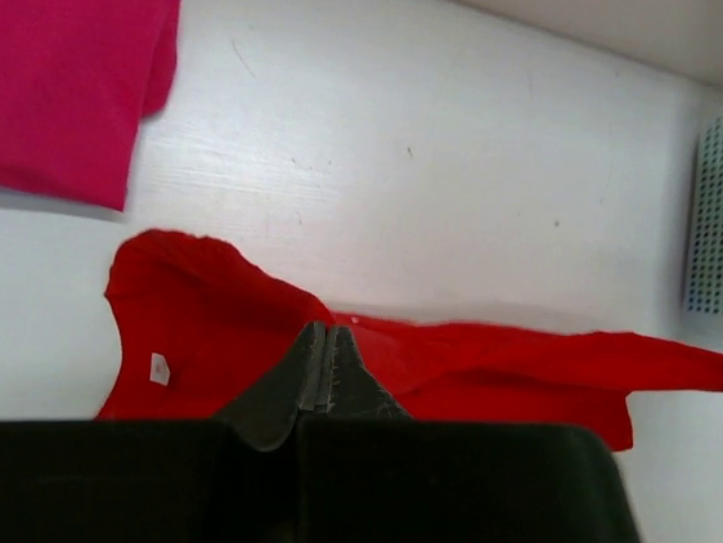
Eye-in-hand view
Pixel 189,115 — depth?
It's roughly 46.4 cm from the lens.
distance pixel 717,414 and pixel 548,398
About 31.4 cm apart.
distance from camera to pixel 524,93?
About 58.4 cm.
Determine whether pixel 717,414 is located at a distance greater than 55 cm from the camera. (Y/N)
Y.
